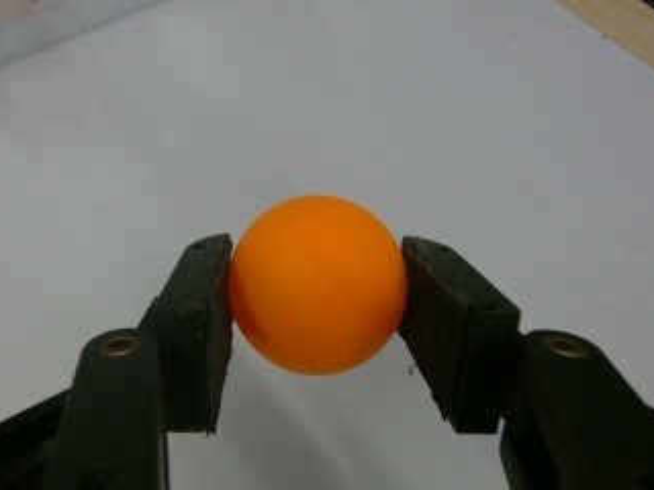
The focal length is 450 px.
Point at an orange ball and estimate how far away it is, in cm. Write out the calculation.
Pixel: (317, 270)
Edge pixels: (229, 284), (405, 284)
Apparent span = 405 - 229 = 176 px
True span ≈ 3.6 cm
Distance = focal length · true span / apparent span = 450 · 3.6 / 176 = 9.2 cm
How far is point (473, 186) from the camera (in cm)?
21.1
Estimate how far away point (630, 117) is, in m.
0.242
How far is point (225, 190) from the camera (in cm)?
19.6
